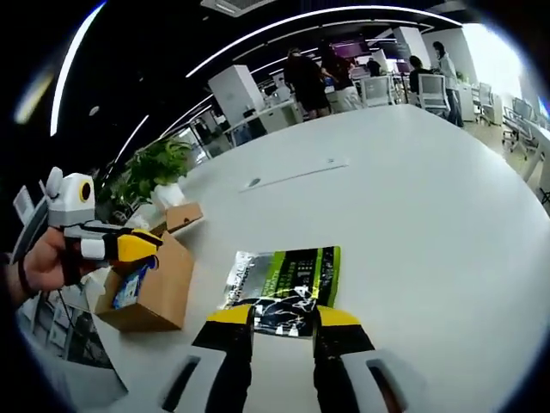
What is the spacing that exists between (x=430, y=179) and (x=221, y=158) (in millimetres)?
1031

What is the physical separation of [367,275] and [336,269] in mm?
38

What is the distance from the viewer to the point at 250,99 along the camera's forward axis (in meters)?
4.37

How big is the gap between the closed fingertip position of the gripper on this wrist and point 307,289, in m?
0.07

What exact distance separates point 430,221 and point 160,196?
840mm

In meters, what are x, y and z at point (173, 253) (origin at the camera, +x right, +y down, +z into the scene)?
(-0.191, 0.056, 0.275)

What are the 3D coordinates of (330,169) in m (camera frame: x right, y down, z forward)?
(0.108, -0.115, 0.383)

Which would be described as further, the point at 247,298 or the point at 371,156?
the point at 371,156

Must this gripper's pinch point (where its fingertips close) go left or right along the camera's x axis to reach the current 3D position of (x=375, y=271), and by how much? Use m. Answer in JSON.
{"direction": "right", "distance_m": 0.094}

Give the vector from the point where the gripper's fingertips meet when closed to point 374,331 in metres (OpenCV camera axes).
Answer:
(0.077, 0.050, 0.007)

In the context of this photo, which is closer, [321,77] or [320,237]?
[320,237]

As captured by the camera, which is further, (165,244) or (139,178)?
(139,178)

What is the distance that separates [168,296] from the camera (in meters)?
0.23

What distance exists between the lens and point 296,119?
9.801 feet

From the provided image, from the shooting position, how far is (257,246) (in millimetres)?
295

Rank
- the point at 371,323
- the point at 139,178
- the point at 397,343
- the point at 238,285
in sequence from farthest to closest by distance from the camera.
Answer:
the point at 139,178 → the point at 238,285 → the point at 371,323 → the point at 397,343

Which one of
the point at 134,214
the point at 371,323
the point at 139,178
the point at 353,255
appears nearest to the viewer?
the point at 371,323

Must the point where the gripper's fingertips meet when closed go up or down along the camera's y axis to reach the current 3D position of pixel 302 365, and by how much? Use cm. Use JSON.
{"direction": "down", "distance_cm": 8.6}

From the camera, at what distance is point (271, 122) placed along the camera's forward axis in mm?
2835

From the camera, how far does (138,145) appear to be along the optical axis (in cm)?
431.2

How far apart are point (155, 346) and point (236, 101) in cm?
578.5

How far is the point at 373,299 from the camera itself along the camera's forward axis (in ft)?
0.52

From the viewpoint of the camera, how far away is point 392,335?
122 millimetres

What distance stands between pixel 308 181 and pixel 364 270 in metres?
0.25

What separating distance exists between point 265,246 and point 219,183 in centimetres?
43.6

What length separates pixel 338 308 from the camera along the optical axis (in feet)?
0.56

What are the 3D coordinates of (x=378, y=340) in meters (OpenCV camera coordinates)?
(0.090, 0.111, 0.126)
